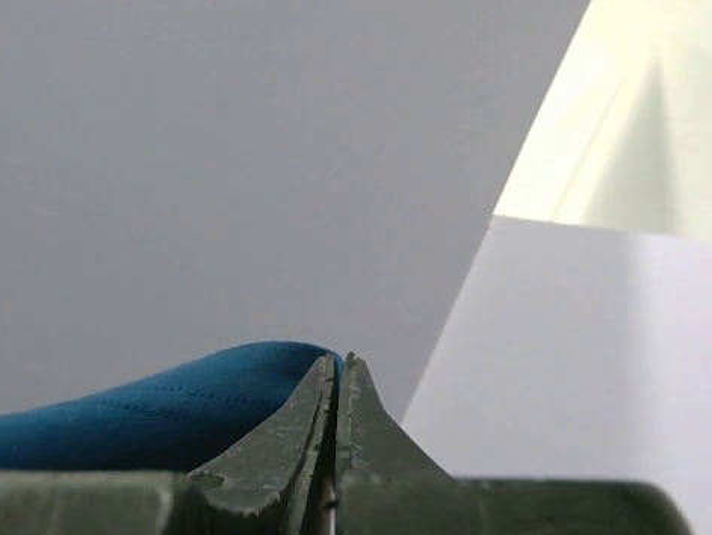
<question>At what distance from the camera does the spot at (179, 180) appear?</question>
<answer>Around 621mm.</answer>
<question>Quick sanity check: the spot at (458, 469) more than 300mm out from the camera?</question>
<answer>Yes.</answer>
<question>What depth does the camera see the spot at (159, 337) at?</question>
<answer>Around 649mm.</answer>
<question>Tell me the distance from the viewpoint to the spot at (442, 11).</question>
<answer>Around 666mm.</answer>
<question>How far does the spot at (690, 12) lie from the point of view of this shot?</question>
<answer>Around 664mm.</answer>
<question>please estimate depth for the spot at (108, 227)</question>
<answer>Around 609mm.</answer>
